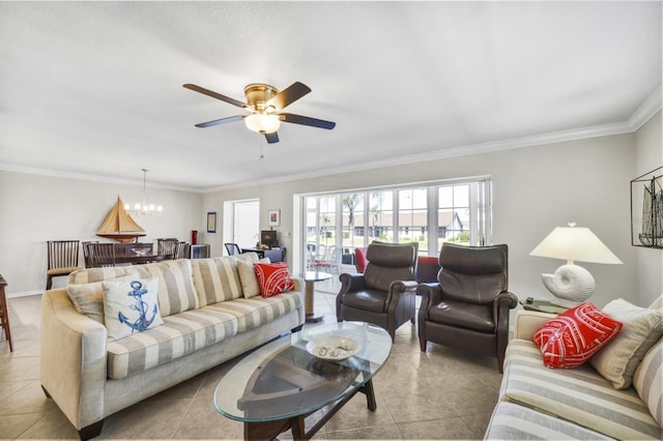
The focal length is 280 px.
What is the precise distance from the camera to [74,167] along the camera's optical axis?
5.01m

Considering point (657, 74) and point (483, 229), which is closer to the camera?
point (657, 74)

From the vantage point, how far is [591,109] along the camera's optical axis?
8.50ft

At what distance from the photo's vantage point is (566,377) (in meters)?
1.43

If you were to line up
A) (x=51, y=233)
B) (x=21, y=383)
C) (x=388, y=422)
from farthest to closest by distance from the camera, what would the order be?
(x=51, y=233), (x=21, y=383), (x=388, y=422)

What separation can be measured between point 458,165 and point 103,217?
693cm

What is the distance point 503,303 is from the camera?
2.43 m

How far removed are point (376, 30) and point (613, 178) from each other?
309cm

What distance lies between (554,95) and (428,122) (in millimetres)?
1045

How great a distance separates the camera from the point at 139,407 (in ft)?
6.22

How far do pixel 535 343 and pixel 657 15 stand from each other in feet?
6.53

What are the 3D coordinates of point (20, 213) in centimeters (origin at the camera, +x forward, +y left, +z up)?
(489, 546, 12)

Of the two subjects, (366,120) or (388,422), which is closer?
(388,422)

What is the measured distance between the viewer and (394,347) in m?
2.90

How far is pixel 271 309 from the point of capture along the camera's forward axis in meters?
2.73

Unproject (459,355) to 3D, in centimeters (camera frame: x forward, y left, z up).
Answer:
(271, -124, -131)

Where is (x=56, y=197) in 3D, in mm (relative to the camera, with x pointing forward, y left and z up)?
(5293, 5224, 443)

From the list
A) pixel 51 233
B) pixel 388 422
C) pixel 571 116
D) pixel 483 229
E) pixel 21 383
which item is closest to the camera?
pixel 388 422

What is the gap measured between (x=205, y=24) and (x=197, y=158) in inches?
128

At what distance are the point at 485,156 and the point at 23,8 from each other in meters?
4.24

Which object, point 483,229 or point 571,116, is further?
point 483,229

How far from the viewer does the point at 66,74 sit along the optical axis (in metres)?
2.05

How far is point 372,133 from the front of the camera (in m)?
3.29
